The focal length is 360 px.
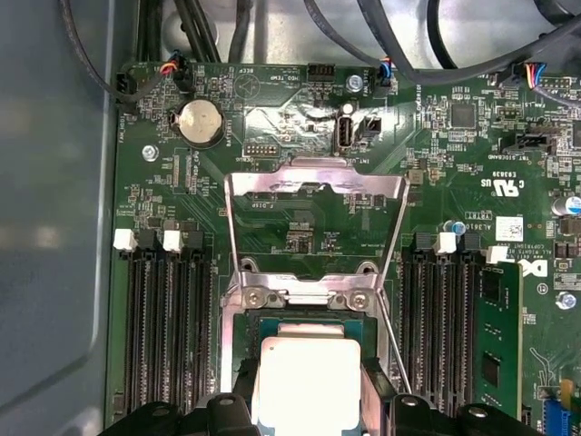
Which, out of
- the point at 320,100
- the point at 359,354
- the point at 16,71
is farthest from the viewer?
the point at 320,100

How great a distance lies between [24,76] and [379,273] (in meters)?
0.153

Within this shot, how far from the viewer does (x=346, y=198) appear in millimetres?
167

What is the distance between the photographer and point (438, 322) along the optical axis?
6.36 inches

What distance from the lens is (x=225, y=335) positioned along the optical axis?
0.162 meters

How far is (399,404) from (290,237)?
0.273 ft

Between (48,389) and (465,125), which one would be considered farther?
(465,125)

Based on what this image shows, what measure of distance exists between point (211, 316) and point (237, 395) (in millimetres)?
62

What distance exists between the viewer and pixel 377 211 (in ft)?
0.548

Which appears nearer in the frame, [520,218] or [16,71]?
[16,71]

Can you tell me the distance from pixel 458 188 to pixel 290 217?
0.261 ft

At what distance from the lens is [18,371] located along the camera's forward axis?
113 millimetres

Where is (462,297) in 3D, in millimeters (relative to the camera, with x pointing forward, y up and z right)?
(161, -34, 78)

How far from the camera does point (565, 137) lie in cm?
16.9

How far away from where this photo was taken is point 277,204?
6.56 inches

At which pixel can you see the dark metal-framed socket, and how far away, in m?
(241, 300), 0.162 m

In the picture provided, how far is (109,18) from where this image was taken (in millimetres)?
161

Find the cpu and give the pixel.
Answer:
[305, 381]

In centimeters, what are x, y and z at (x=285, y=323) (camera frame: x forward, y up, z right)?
(15.5, -4.4, -0.1)
